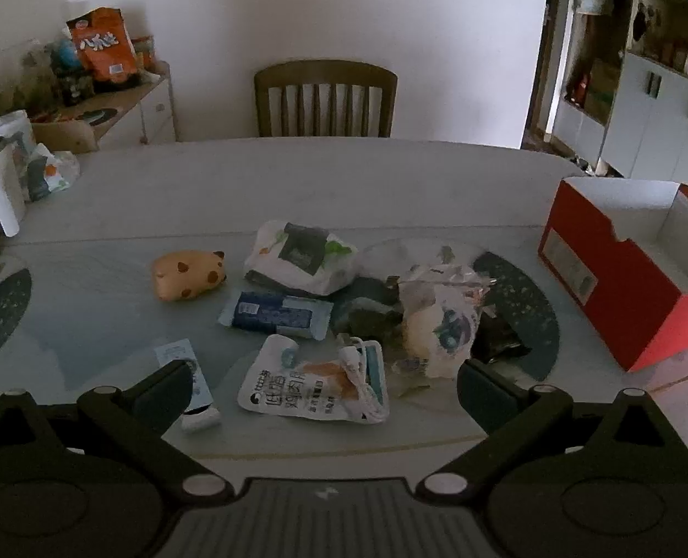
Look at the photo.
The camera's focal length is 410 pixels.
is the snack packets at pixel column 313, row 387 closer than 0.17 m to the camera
Nope.
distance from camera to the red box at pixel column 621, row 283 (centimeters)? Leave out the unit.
35.2
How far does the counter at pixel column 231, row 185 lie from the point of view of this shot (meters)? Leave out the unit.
0.588
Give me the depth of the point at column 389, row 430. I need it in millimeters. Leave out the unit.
308
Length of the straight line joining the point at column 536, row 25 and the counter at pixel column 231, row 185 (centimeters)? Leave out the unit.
127.6
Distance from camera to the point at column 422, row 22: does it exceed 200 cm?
Nope.
